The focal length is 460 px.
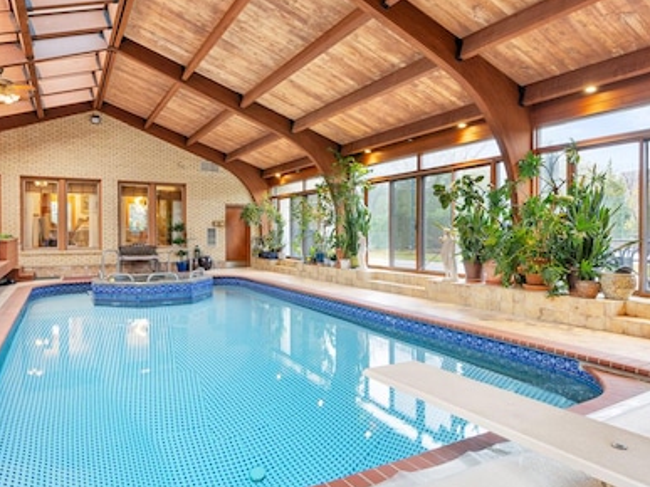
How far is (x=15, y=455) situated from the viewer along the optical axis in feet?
8.44

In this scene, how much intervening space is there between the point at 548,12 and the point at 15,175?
442 inches

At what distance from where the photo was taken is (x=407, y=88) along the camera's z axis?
7.24 m

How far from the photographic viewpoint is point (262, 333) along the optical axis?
19.2 feet

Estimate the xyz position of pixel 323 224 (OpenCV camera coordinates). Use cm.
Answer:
(-6, -45, 1055)

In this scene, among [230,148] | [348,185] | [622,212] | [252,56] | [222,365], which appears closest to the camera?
[222,365]

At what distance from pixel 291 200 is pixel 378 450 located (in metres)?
10.8

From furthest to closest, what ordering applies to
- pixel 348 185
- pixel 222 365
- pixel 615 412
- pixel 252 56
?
pixel 348 185, pixel 252 56, pixel 222 365, pixel 615 412

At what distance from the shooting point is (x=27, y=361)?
14.4 feet

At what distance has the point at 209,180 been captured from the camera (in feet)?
42.5

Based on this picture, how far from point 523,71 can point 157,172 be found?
943cm

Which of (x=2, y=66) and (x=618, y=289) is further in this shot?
(x=2, y=66)

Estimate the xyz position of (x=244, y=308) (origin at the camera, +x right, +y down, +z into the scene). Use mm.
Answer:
(-1376, 1088, 7727)

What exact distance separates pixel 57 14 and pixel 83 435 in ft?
21.0

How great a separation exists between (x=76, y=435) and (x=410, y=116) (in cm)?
703

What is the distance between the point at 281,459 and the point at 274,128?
7.47 meters

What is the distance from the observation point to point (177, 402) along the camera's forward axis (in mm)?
3439

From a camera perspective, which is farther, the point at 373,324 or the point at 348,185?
the point at 348,185

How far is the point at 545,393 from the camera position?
3709 millimetres

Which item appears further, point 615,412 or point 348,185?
point 348,185

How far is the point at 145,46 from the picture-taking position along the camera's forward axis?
7911 mm

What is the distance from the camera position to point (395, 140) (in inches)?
344

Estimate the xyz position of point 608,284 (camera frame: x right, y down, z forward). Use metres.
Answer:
(3.11, 0.45, 5.23)
